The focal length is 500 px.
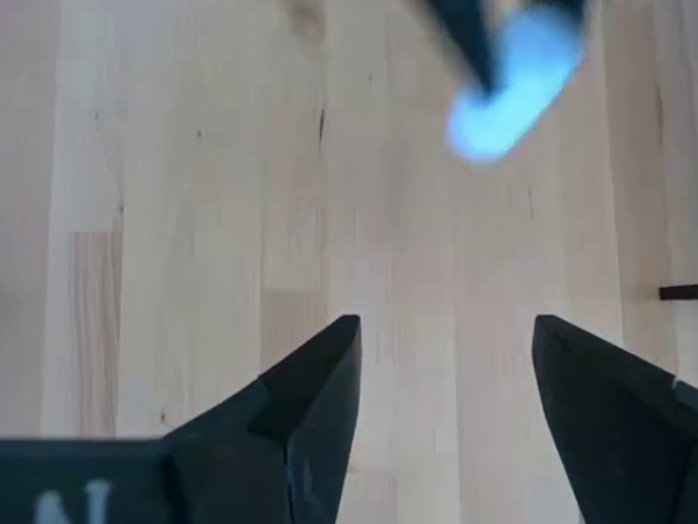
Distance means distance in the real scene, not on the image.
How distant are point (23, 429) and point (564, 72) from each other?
1.250 feet

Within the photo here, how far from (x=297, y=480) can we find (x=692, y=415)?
0.055 m

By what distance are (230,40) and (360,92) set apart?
0.104 metres

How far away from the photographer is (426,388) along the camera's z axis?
1.198ft

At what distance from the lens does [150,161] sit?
1.198 ft

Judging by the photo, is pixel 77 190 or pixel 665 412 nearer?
pixel 665 412

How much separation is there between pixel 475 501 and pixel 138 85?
392mm

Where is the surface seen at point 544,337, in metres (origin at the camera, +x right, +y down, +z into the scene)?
(0.039, 0.015, 0.096)

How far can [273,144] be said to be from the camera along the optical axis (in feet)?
1.224

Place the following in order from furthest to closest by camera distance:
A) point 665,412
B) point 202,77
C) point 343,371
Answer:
point 202,77 → point 343,371 → point 665,412

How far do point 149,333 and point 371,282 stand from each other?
0.158 metres

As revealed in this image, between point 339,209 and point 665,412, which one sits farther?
point 339,209

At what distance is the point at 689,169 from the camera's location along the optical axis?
1.314 ft

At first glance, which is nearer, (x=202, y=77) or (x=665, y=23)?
(x=202, y=77)

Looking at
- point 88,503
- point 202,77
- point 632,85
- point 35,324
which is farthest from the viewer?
point 632,85

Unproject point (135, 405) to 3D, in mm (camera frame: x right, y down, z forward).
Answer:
(-144, 97, 349)

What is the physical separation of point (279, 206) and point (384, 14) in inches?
6.93

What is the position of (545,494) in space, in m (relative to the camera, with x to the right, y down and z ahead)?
(0.150, 0.177, 0.365)

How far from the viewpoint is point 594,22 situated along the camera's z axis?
0.406 meters

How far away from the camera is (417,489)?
0.358 metres

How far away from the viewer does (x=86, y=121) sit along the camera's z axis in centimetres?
36.4

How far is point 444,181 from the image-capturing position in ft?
1.251

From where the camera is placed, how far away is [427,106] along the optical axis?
0.386 metres
